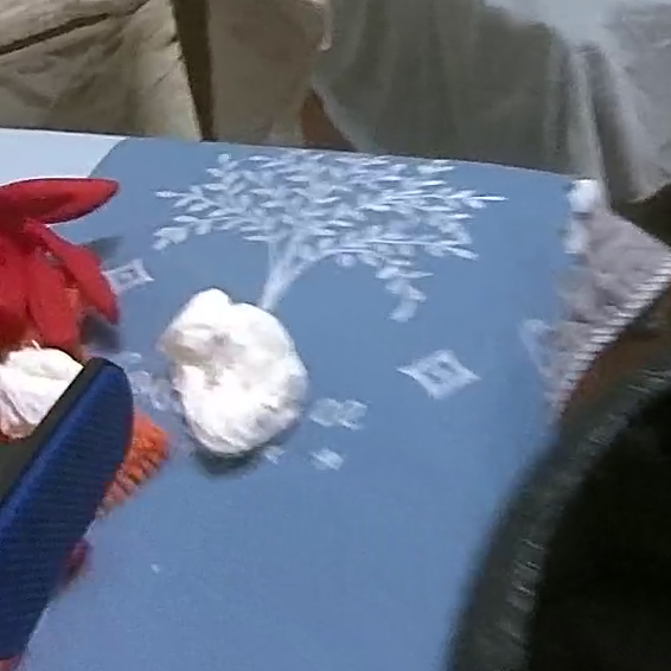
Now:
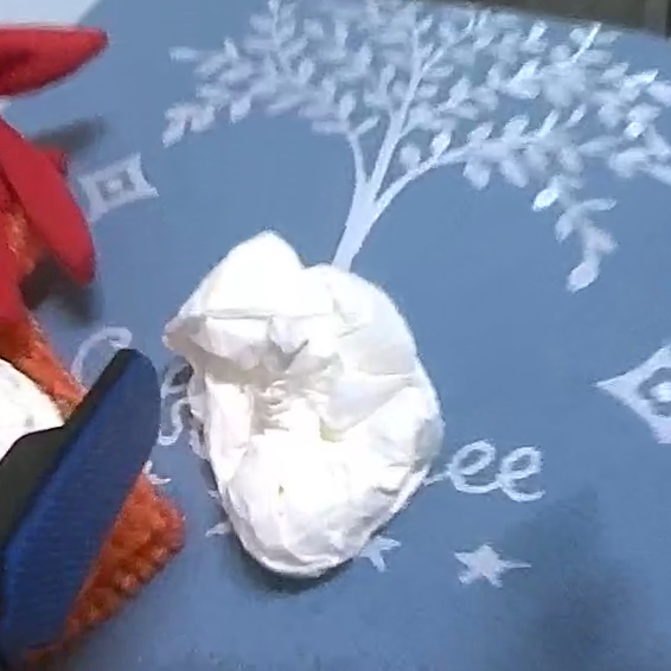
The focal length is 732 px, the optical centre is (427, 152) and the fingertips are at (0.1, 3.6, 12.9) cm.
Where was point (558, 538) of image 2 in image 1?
[371, 447]
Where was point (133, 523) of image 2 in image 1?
[141, 435]
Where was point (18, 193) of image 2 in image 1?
[73, 276]
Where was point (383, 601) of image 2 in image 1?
[273, 476]
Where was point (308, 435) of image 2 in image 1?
[234, 388]
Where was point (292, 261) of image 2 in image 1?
[226, 301]
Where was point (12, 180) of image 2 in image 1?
[69, 268]
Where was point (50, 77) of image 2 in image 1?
[84, 211]
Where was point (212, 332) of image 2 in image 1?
[184, 335]
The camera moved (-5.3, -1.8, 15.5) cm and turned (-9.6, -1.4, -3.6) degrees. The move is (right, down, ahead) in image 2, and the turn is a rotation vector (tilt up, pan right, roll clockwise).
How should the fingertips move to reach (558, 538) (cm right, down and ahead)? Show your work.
Match in image 1: (371, 447)
Lens distortion: too large to triangulate
Estimated depth ≈ 15.0 cm
Right of the camera ≈ 3.0 cm
Down from the camera ≈ 8.9 cm
From the fingertips = (right, down, depth) − fingertips = (3.0, 8.9, 15.0) − (0.1, 3.6, 12.9) = (2.9, 5.3, 2.1) cm
If I closed now, would that point be between the fingertips? no
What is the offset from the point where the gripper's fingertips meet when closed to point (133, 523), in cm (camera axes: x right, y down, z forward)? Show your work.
Match in image 1: (141, 435)
Lens distortion: large, but it has little effect on this depth
With the camera's turn undone = (141, 435) rotated by (9.6, 1.4, 3.6) degrees = (162, 283)
Parallax in y = 283 − 523 = -240 px
Pixels from centre = 283 − 152 = 131 px
Depth = (focal length × move down − pixels from centre × move ahead) ÷ parallax = (732 × (-1.8) − 131 × 15.5) ÷ (-240) = (-1317.6 − 2030.5) ÷ (-240) = -3348.1 ÷ (-240) = 14.0 cm
Right of the camera ≈ -6.6 cm
Down from the camera ≈ 8.4 cm
From the fingertips = (right, down, depth) − fingertips = (-6.6, 8.4, 14.0) − (0.1, 3.6, 12.9) = (-6.7, 4.8, 1.1) cm
If I closed now, would that point be between the fingertips? no
